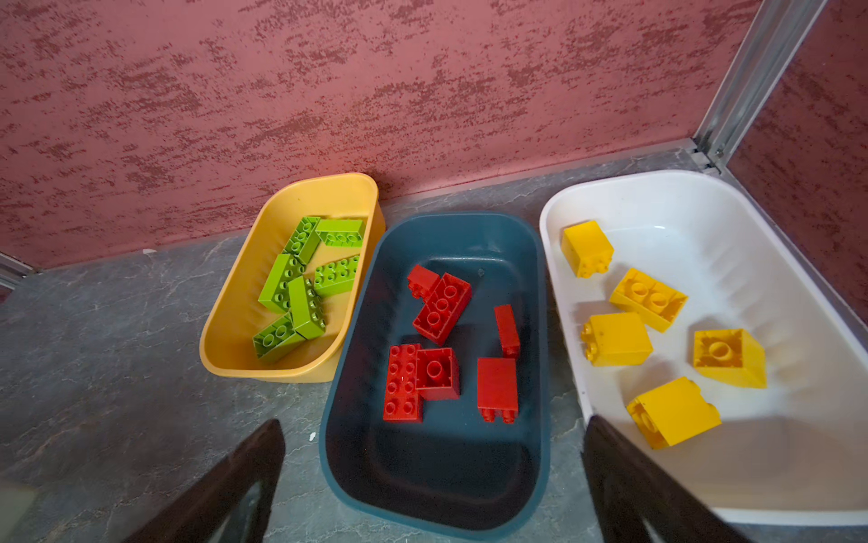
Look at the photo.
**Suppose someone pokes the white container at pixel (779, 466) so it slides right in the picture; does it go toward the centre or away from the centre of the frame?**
away from the centre

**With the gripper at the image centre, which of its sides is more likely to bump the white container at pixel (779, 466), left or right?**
right

